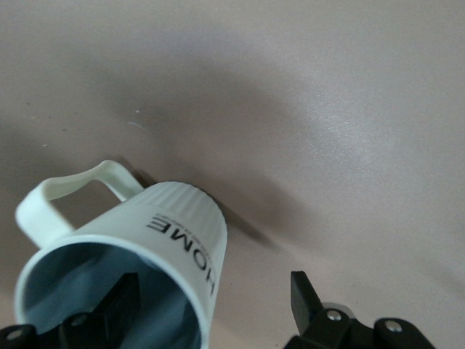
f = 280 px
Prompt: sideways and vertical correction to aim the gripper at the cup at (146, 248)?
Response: Left 0.024 m and up 0.038 m

